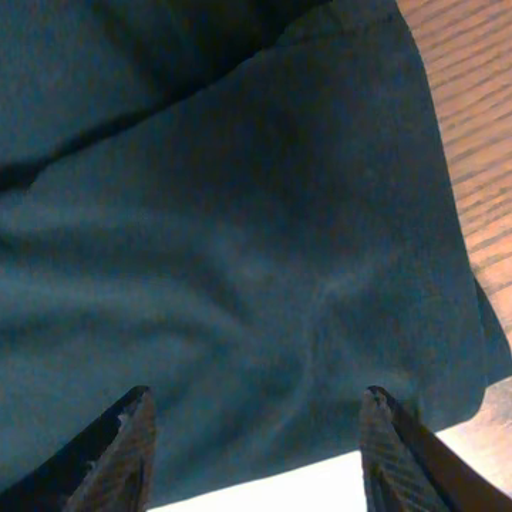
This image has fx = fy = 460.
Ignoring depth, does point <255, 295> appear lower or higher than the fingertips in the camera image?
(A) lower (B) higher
B
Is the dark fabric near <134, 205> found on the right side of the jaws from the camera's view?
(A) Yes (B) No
B
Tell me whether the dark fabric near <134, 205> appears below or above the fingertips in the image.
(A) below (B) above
B
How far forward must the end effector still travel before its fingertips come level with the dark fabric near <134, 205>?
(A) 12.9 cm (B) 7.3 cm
B
